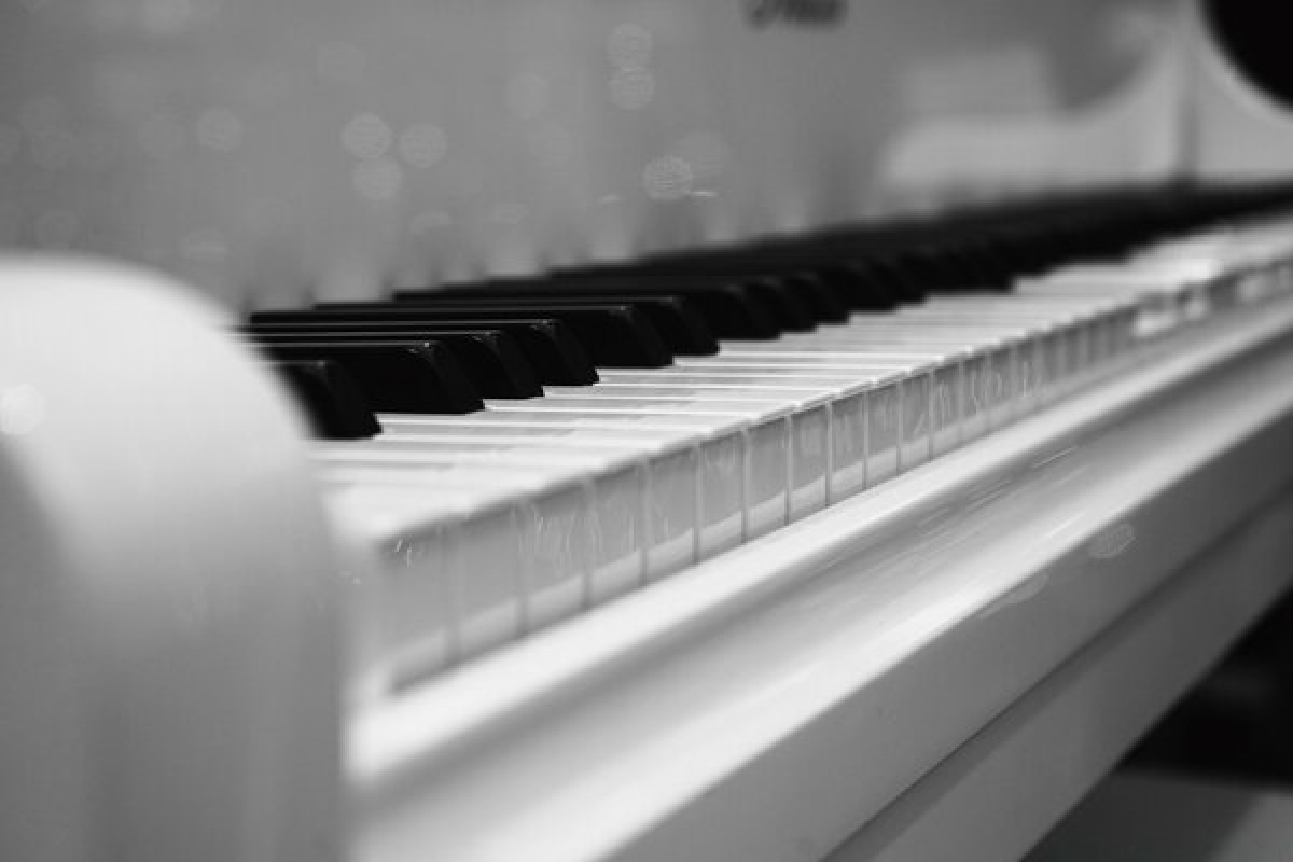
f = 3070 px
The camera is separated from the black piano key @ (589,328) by 0.593 m.
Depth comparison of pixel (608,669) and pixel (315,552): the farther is pixel (608,669).
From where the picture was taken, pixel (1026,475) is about 0.623 m away.
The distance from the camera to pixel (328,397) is 0.477 m.
